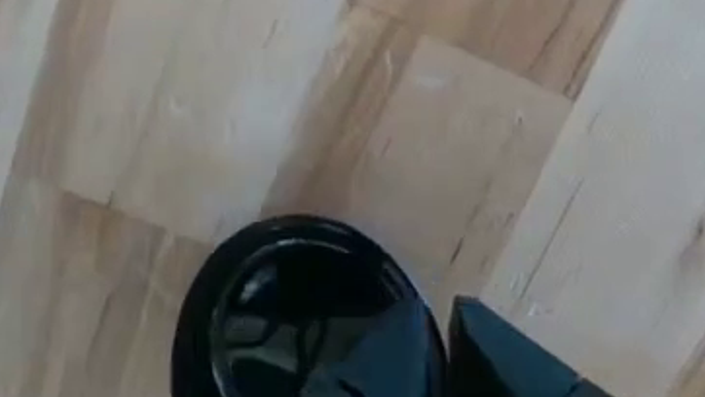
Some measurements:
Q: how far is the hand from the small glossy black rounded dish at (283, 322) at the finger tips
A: 2.8 centimeters
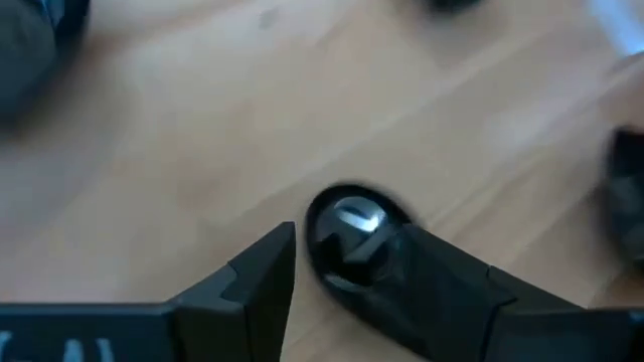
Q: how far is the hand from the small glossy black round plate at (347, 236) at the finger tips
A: 1.9 centimeters
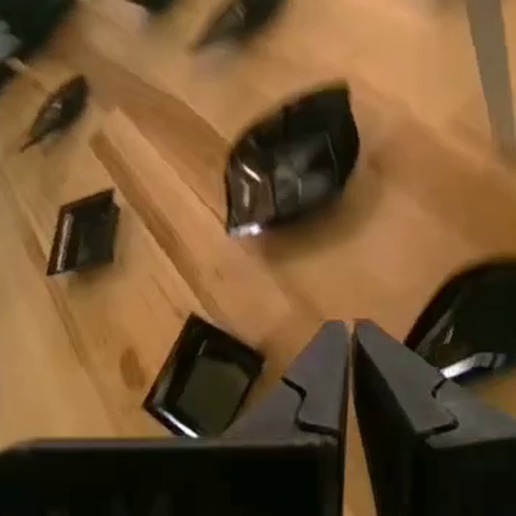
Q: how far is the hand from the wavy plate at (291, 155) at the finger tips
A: 18.4 centimeters
